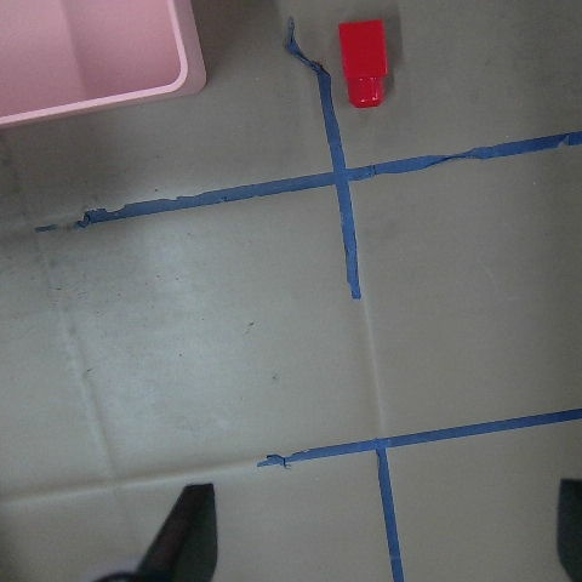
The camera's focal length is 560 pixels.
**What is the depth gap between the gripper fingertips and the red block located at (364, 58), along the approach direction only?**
0.265 m

